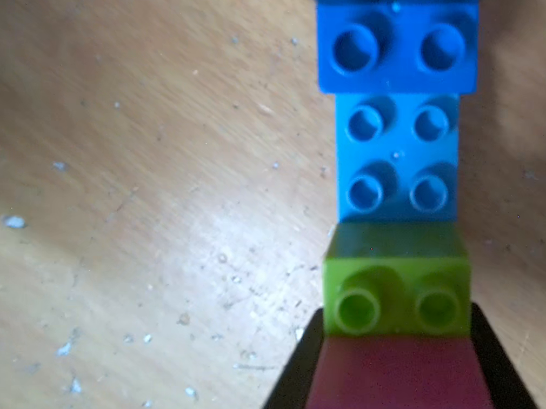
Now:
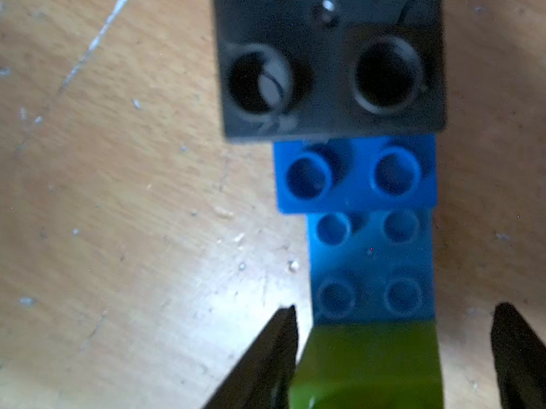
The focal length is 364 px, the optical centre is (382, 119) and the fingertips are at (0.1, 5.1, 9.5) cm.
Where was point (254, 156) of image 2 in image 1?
[303, 59]
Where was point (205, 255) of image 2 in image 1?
[241, 149]
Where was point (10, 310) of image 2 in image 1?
[42, 172]
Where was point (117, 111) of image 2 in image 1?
out of view
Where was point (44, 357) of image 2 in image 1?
[69, 223]
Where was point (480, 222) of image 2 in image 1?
[511, 159]
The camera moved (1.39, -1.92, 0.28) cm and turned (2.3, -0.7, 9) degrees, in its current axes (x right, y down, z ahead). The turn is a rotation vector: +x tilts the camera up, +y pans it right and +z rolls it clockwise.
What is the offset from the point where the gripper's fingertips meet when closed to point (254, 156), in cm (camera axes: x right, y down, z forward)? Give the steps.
In image 1: (303, 59)
Lens distortion: small, but non-square pixels can throw off triangulation
Depth ~ 11.1 cm
Right of the camera = (x - centre x) * depth / focal length = (254 - 382) * 11.1 / 364 = -3.9 cm
Down from the camera = (y - centre y) * depth / focal length = (156 - 119) * 11.1 / 364 = 1.1 cm
Offset = (right, down, depth) - fingertips = (-3.9, 1.1, 11.1) - (0.1, 5.1, 9.5) = (-4.0, -4.0, 1.6) cm
Between the fingers? no
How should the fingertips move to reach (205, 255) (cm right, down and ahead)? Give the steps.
In image 1: (241, 149)
Lens distortion: small, but non-square pixels can throw off triangulation
Depth ~ 11.4 cm
Right of the camera ~ -5.6 cm
Down from the camera ~ 4.0 cm
Offset = (right, down, depth) - fingertips = (-5.6, 4.0, 11.4) - (0.1, 5.1, 9.5) = (-5.7, -1.1, 1.9) cm
Between the fingers? no
